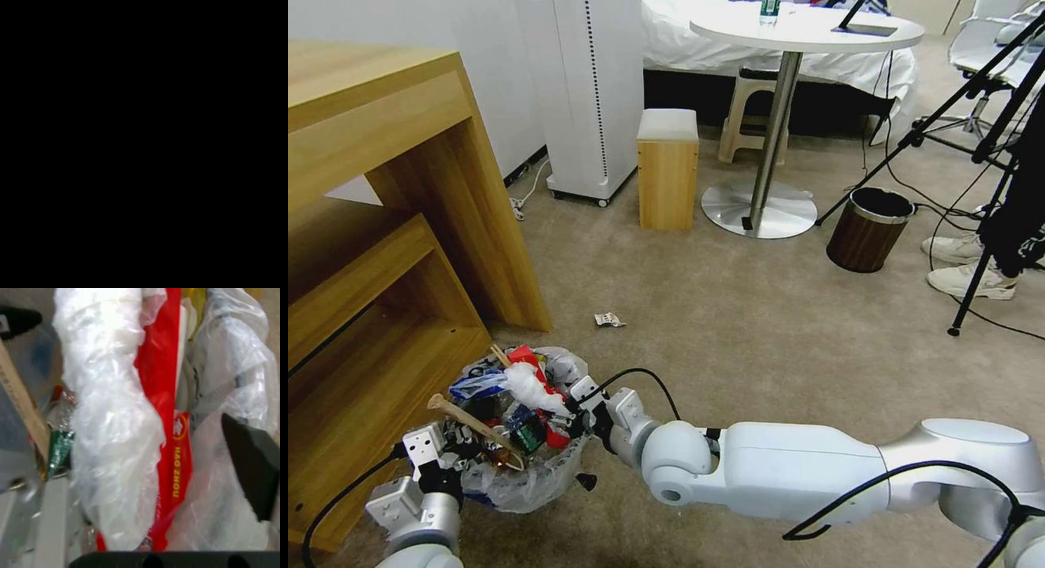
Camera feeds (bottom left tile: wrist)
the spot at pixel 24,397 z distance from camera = 13.1 centimeters
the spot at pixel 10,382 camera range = 12.4 centimeters
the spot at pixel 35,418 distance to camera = 13.4 centimeters
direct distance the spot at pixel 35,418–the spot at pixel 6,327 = 7.4 centimeters
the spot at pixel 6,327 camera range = 16.2 centimeters
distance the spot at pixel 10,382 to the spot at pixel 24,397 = 1.0 centimeters
